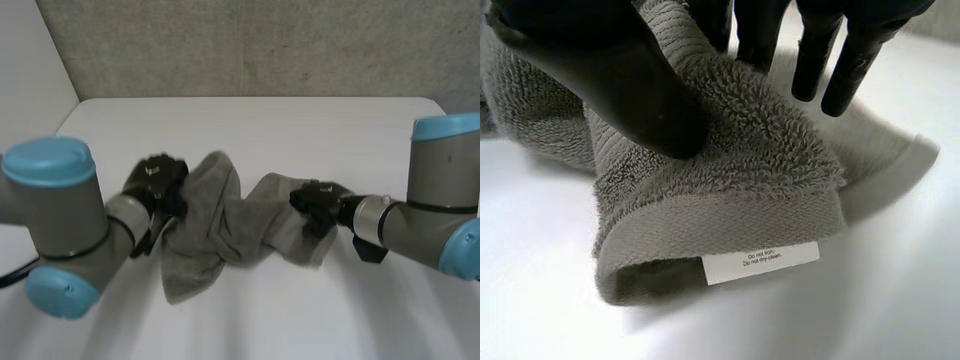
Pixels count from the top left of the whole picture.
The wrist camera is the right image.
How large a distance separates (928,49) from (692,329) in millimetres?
561

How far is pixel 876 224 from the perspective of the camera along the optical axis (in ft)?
0.805

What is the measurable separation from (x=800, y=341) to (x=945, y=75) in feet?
1.417

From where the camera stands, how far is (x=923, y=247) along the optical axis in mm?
232

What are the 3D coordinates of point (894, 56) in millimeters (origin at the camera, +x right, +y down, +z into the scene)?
(279, -190, 461)

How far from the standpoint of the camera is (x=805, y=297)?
8.35 inches

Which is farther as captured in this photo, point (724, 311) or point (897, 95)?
point (897, 95)

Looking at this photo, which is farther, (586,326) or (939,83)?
(939,83)

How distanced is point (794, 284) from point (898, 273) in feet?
0.263

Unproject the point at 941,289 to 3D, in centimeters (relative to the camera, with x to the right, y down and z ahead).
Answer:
(16.2, 8.1, 21.2)

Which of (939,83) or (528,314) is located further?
(939,83)

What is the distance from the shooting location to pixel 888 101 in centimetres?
35.4

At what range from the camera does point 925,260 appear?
225mm

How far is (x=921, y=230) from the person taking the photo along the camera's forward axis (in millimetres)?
241

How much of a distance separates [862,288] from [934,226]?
0.087 m

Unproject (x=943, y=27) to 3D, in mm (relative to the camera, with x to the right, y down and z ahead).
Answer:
(391, -259, 506)

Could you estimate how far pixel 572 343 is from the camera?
0.193 meters

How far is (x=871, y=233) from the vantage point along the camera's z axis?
9.47 inches

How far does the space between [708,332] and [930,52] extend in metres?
0.545

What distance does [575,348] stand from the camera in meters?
0.191

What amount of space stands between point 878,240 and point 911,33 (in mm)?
500
